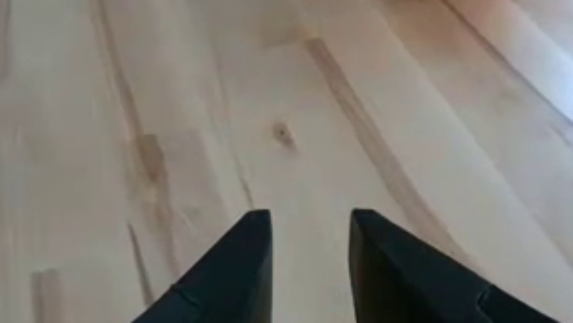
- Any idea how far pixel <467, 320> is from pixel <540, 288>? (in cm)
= 21.0
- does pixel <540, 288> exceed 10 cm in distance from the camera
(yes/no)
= yes
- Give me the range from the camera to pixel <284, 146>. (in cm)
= 30.5
